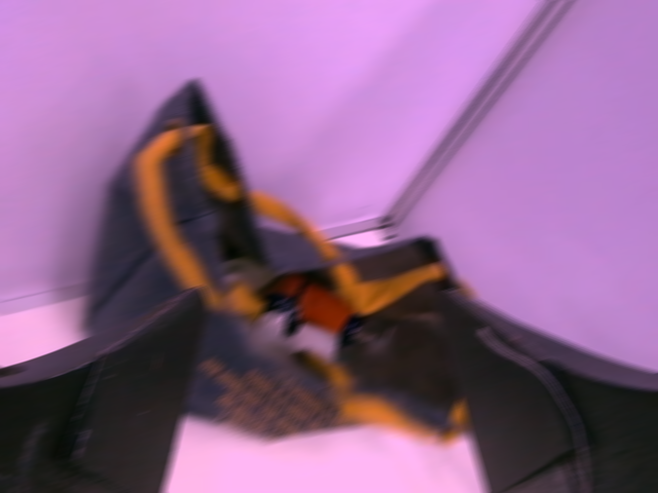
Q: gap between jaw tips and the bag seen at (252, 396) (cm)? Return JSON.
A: {"estimate_cm": 31.3}
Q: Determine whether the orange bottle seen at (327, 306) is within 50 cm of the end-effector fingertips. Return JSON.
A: {"estimate": true}
